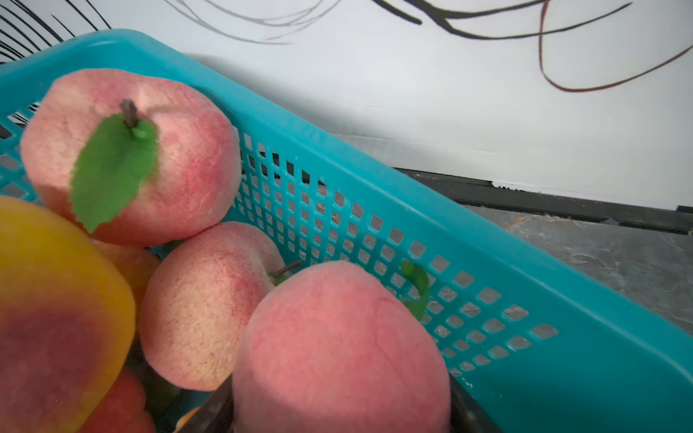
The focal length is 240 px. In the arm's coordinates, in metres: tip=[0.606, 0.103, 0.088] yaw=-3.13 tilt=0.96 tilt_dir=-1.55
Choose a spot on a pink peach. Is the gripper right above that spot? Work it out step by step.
Pink peach: at (338, 337)
Going straight down, the gripper lands at: (340, 353)
Offset right in the image ≈ -0.001 m
Offset up in the image ≈ 0.003 m
Image right, in the arm's axes = (cos(yaw), sin(yaw)) = (cos(-3.13), sin(-3.13)) = (-1.000, -0.012)
Image up, in the arm's axes = (-sin(yaw), cos(yaw)) = (0.012, -1.000)
Move = offset right · image right + offset up · image up = -0.001 · (-1.000, -0.012) + 0.003 · (0.012, -1.000) = (0.001, -0.003) m
Goal = tip + move = (0.606, 0.103) + (0.001, -0.003) = (0.607, 0.100) m
Distance to move = √(0.001² + (-0.003)²) = 0.003 m
Lined up (within 0.02 m)? 0.003 < 0.02, so yes
